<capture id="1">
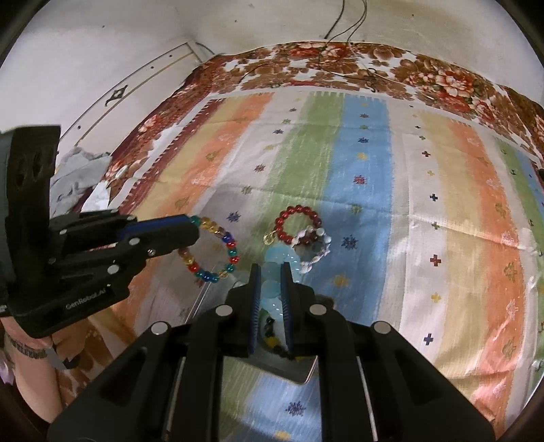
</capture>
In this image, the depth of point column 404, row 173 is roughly 320 millimeters.
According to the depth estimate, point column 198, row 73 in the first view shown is 859 millimeters from the camera.
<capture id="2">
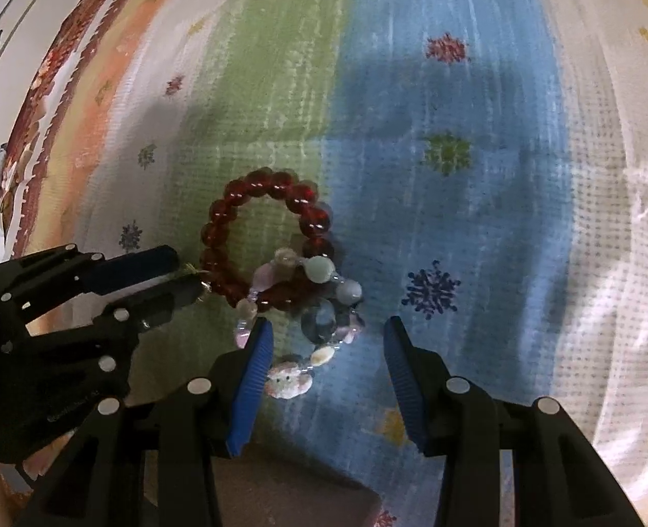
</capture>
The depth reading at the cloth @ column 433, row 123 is 124 millimeters.
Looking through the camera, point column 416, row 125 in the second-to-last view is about 389 millimeters away.
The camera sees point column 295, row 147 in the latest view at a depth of 148 millimeters.
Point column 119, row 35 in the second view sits 259 millimeters from the camera.
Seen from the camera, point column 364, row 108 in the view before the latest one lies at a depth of 457 millimeters.
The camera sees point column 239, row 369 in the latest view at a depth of 87 millimeters.
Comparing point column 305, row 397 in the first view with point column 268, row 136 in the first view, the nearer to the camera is point column 305, row 397 in the first view.
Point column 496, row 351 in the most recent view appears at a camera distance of 108 millimeters.
